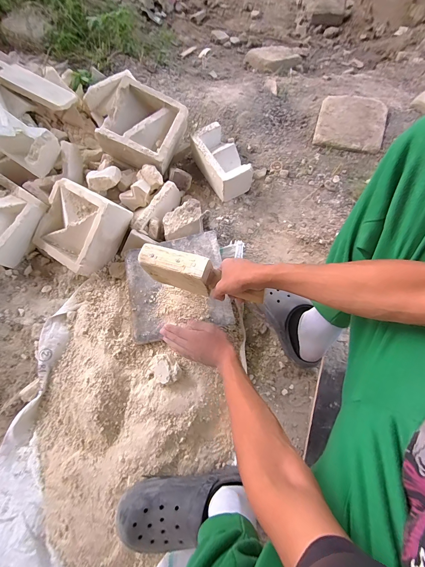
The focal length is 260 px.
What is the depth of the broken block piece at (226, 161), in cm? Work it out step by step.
Endpoints: (199, 130), (243, 194)
Actual size: about 23.7 cm
Apparent size = sqrt((243 - 199)^2 + (194 - 130)^2) = 78 px
Depth = focal length * actual size / apparent size = 260 * 23.7 / 78 = 79.0 cm
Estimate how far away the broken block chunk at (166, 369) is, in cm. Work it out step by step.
Endpoints: (151, 360), (178, 380)
Actual size: about 7.4 cm
Apparent size = sqrt((178 - 151)^2 + (380 - 360)^2) = 34 px
Depth = focal length * actual size / apparent size = 260 * 7.4 / 34 = 56.6 cm
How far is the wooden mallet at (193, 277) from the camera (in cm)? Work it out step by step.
Endpoints: (137, 258), (263, 293)
Actual size: about 26.5 cm
Apparent size = sqrt((263 - 137)^2 + (293 - 258)^2) = 131 px
Depth = focal length * actual size / apparent size = 260 * 26.5 / 131 = 52.6 cm
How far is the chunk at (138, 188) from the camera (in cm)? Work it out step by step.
Endpoints: (157, 169), (126, 207)
Actual size: about 14.2 cm
Apparent size = sqrt((157 - 126)^2 + (207 - 169)^2) = 49 px
Depth = focal length * actual size / apparent size = 260 * 14.2 / 49 = 75.3 cm
